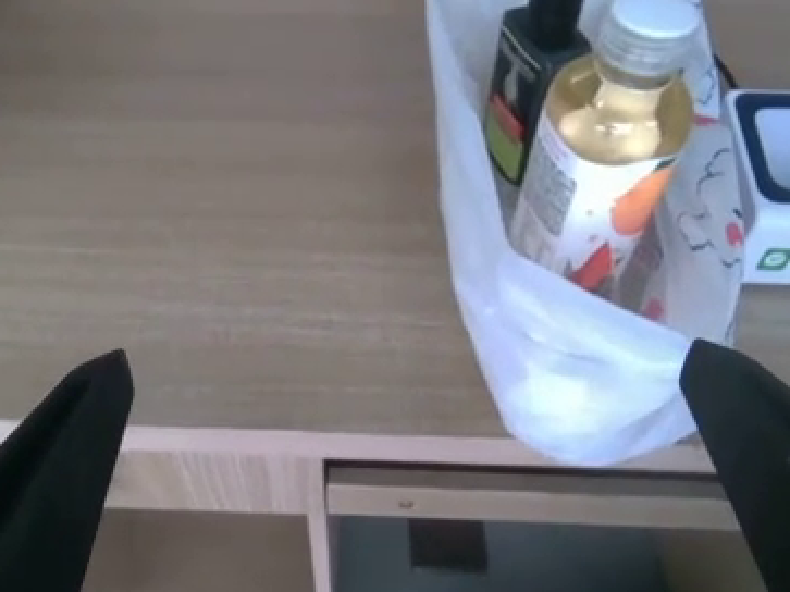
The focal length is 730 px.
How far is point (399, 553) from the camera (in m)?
1.102
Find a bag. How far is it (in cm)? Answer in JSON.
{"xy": [582, 353], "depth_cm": 31.0}
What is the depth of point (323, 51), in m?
0.592
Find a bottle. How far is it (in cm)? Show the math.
Pixel: (621, 107)
Edge pixels: (545, 103), (672, 160)
Size in the image = sqrt((672 - 545)^2 + (160 - 103)^2) = 139 px
Physical size: about 6.5 cm
Depth = focal length * physical size / size in the image = 730 * 6.5 / 139 = 34.1 cm
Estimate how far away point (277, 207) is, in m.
0.490
